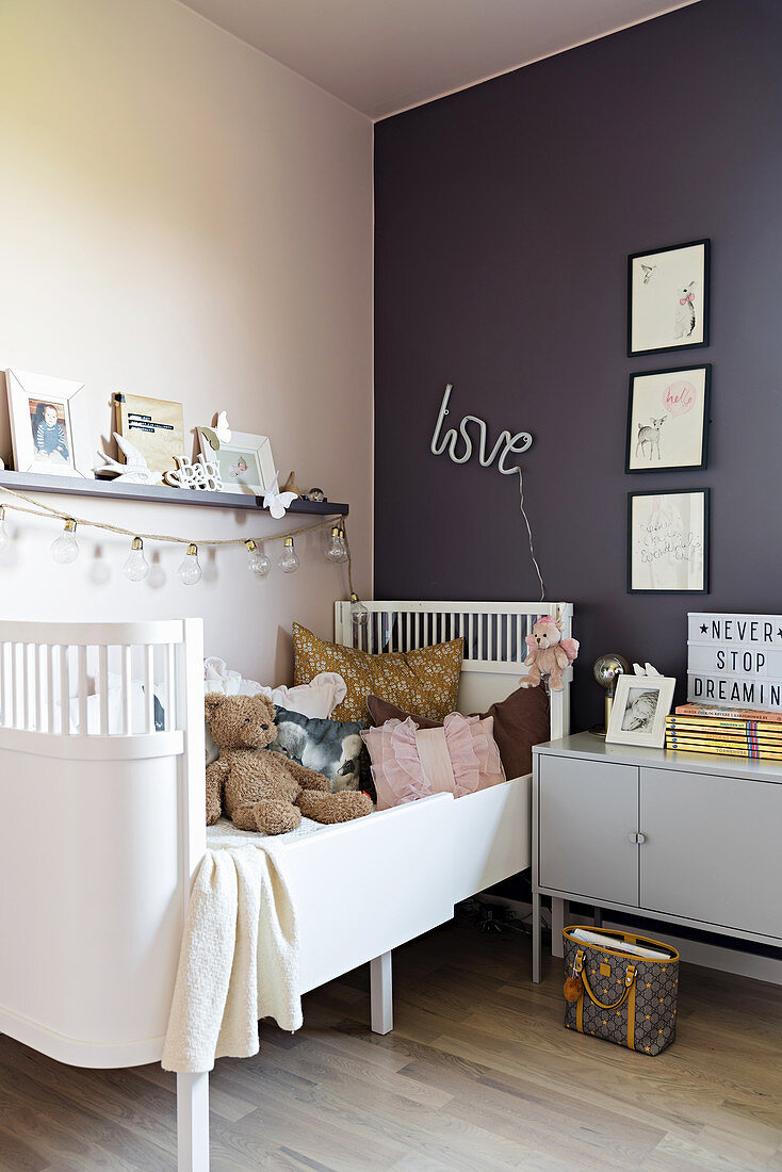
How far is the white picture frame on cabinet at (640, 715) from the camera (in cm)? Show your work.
Opposite edges: (654, 672), (639, 747)
Actual span ≈ 20.8 cm
Span in the image = sqrt((654 - 639)^2 + (747 - 672)^2) = 76 px
Focal length ≈ 920 px
Distance from the camera = focal length * actual span / span in the image = 920 * 20.8 / 76 = 251.8 cm
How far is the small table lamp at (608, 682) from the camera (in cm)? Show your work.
Opposite edges: (629, 665), (605, 730)
Actual span ≈ 20.0 cm
Span in the image = sqrt((629 - 605)^2 + (730 - 665)^2) = 69 px
Distance from the camera = focal length * actual span / span in the image = 920 * 20.0 / 69 = 266.7 cm
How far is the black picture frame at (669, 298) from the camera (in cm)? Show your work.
Opposite edges: (669, 247), (669, 352)
Actual span ≈ 30.3 cm
Span in the image = 352 - 247 = 105 px
Distance from the camera = focal length * actual span / span in the image = 920 * 30.3 / 105 = 265.5 cm
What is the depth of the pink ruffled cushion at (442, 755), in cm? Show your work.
Opposite edges: (371, 767), (498, 748)
Actual span ≈ 35.4 cm
Span in the image = sqrt((498 - 371)^2 + (767 - 748)^2) = 128 px
Distance from the camera = focal length * actual span / span in the image = 920 * 35.4 / 128 = 254.4 cm
